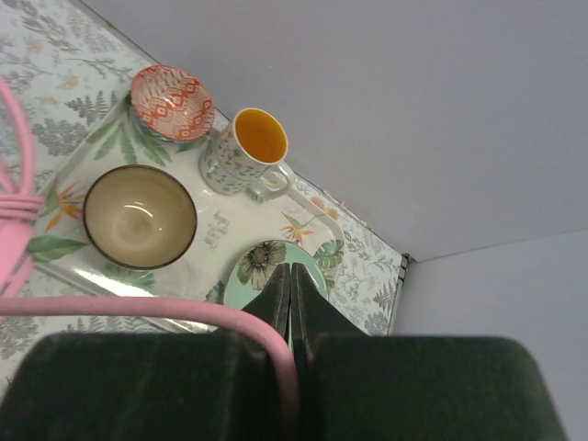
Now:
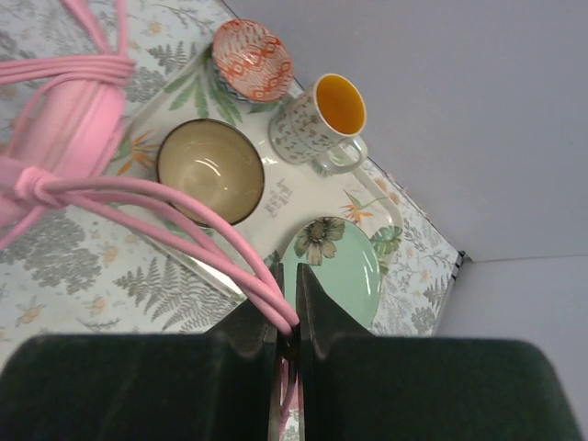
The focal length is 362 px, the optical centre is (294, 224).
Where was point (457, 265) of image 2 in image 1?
[402, 267]
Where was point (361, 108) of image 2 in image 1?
[282, 137]
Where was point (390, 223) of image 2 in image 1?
[332, 237]
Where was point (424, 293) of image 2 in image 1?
[374, 299]
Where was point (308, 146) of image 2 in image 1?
[237, 177]
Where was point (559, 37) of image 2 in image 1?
[440, 58]
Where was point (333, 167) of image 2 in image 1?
[268, 193]
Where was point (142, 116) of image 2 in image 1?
[67, 168]
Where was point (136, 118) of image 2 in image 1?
[59, 172]
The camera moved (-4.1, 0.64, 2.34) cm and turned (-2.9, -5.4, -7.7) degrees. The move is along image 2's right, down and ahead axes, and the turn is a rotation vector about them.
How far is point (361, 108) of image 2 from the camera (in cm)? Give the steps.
Same point in image 1: (282, 137)
Lens distortion: small
Corrected for the turn = (282, 137) rotated by (2.9, 5.4, 7.7) degrees = (329, 119)
Parallax in x = 329 - 361 = -32 px
Pixels from centre = 329 - 294 = 35 px
Depth = (focal length * move right - pixels from centre * move ahead) / parallax = (362 * (-4.1) - 35 * 2.34) / (-32) = (-1484.2 - 81.9) / (-32) = -1566.1 / (-32) = 48.9 cm
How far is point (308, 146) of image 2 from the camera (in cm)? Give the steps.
Same point in image 1: (237, 177)
Lens distortion: small
Corrected for the turn = (237, 177) rotated by (2.9, 5.4, 7.7) degrees = (279, 154)
Parallax in x = 279 - 308 = -29 px
Pixels from centre = 279 - 294 = -15 px
Depth = (focal length * move right - pixels from centre * move ahead) / parallax = (362 * (-4.1) - (-15) * 2.34) / (-29) = (-1484.2 - (-35.1)) / (-29) = -1449.1 / (-29) = 50.0 cm
